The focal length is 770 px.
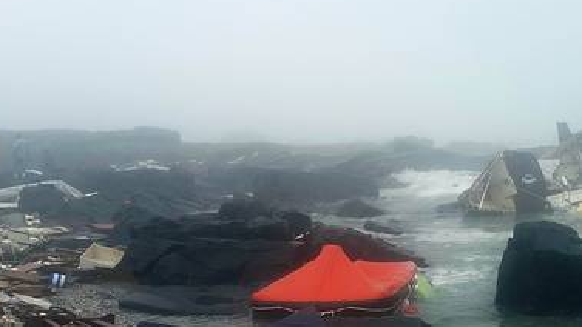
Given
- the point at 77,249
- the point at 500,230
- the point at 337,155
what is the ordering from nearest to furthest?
the point at 77,249
the point at 500,230
the point at 337,155

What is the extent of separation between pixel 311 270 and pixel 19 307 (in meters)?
4.31

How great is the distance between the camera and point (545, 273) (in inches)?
478

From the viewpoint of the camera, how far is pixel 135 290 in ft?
45.4

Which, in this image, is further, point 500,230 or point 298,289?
point 500,230

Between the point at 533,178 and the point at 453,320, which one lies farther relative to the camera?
the point at 533,178

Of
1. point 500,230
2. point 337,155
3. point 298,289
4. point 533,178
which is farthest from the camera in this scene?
point 337,155

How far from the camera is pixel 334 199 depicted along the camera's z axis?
104ft

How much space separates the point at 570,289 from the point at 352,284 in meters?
3.58

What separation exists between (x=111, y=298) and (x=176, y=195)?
14521 mm

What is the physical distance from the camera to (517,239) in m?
12.7

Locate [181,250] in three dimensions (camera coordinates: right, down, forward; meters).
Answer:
(-2.09, 1.67, 14.64)

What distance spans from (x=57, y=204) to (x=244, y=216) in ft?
22.7

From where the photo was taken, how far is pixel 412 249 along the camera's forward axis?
18.8 m

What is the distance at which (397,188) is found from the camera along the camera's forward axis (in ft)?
123

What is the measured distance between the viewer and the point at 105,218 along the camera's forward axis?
72.7ft

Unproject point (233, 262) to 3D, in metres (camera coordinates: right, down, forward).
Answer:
(-1.07, 1.87, 14.33)

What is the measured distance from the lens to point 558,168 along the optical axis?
1169 inches

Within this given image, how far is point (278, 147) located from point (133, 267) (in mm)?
40508

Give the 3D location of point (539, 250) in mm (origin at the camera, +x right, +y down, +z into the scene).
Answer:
(4003, 1404, 12219)

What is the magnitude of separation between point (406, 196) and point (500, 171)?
7512 mm

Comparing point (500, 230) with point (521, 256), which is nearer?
point (521, 256)

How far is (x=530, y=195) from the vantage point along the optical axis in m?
25.9
